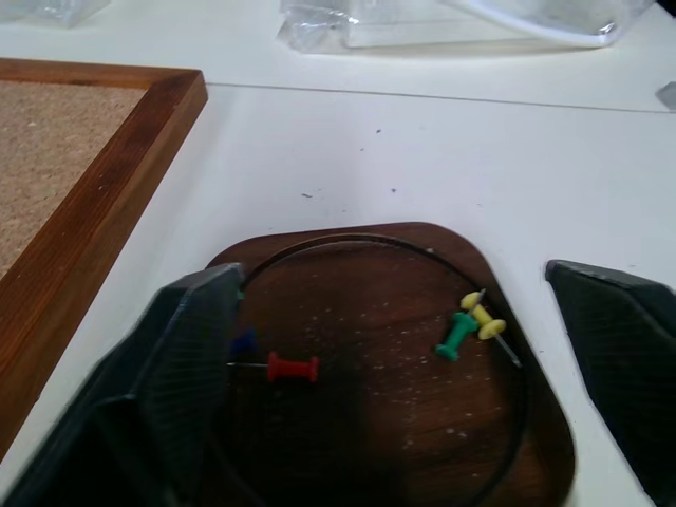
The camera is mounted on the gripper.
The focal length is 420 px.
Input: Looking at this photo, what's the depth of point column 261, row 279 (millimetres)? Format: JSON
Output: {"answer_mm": 158}
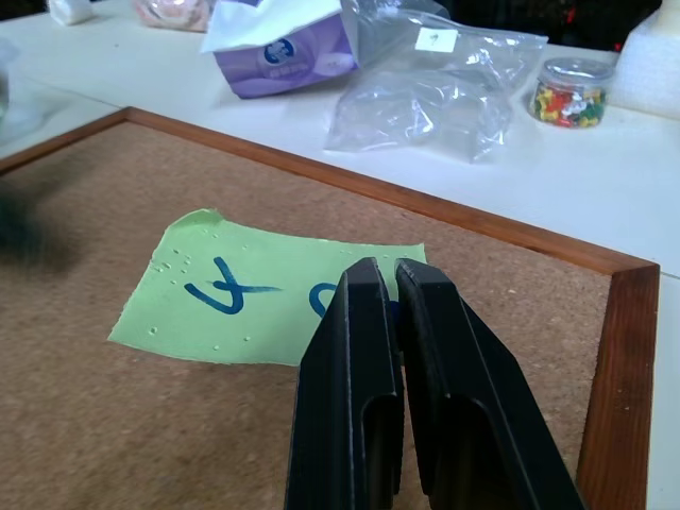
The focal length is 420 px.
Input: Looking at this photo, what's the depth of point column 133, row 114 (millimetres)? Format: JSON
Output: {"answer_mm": 357}
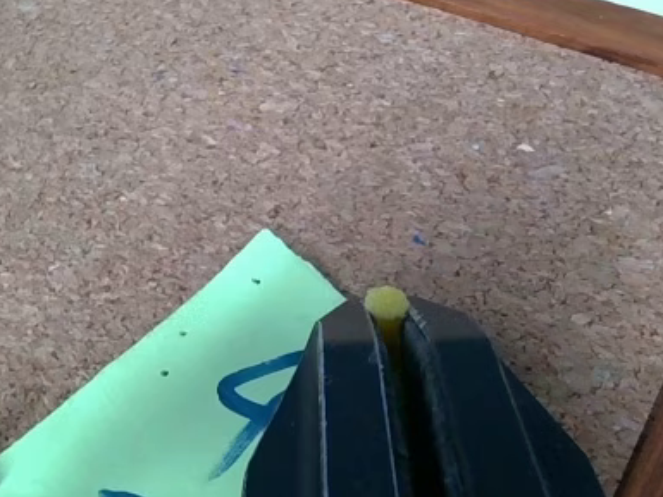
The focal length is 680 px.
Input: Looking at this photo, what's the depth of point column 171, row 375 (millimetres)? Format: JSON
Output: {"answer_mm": 106}
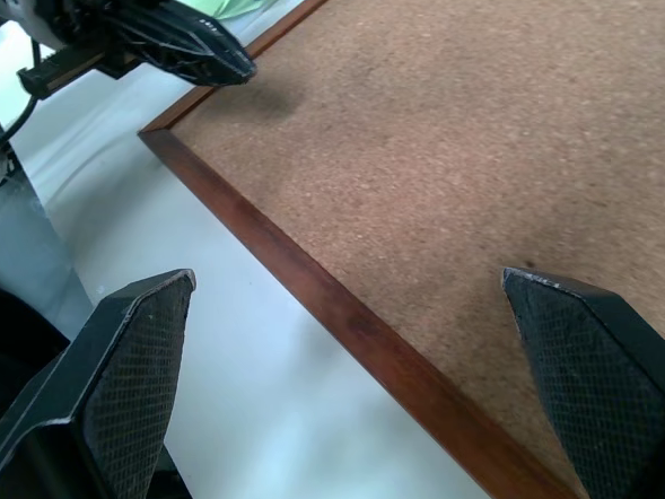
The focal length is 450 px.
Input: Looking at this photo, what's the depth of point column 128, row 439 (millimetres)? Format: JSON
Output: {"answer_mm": 65}
